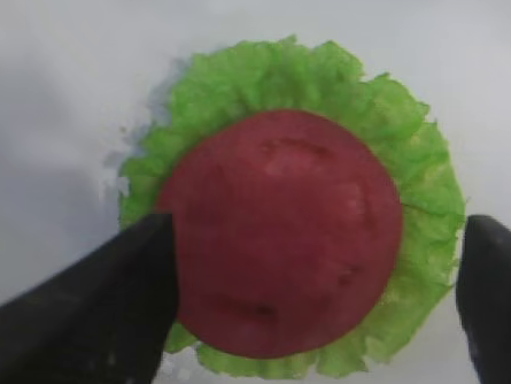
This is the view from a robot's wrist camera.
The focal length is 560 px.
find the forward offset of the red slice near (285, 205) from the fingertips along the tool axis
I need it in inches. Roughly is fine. Estimated 2 inches.
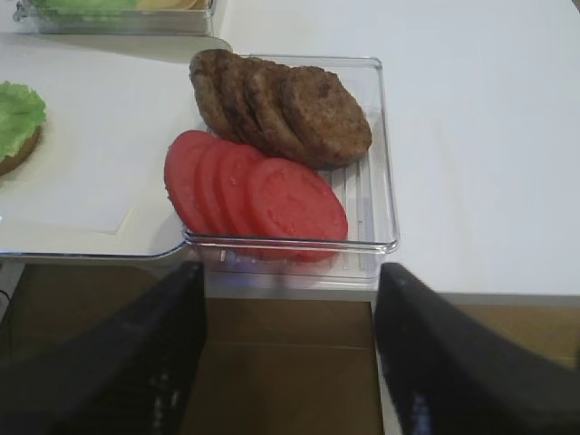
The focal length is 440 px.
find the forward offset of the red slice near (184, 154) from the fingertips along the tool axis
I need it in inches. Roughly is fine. Estimated 7 inches.
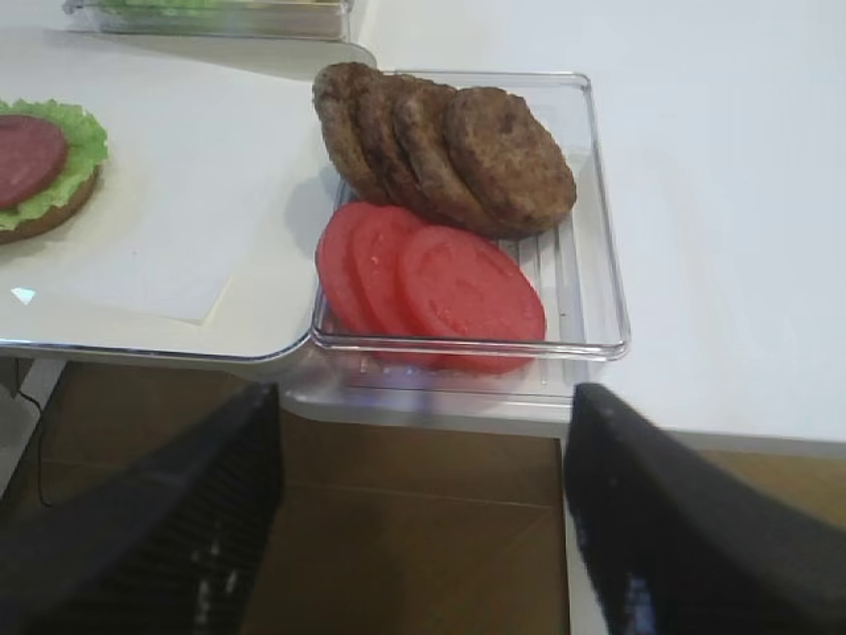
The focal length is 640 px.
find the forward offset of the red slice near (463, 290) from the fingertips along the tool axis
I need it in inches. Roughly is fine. Estimated 7 inches.
